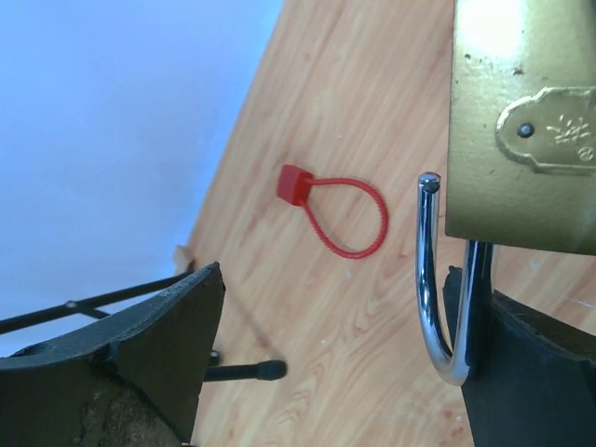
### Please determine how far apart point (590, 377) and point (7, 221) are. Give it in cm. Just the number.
58.7

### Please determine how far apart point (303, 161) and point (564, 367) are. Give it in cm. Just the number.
35.1

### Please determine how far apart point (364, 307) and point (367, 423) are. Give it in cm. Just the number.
8.6

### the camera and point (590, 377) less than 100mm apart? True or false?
true

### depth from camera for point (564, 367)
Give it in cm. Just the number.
6.7

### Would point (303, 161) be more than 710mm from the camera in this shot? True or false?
false

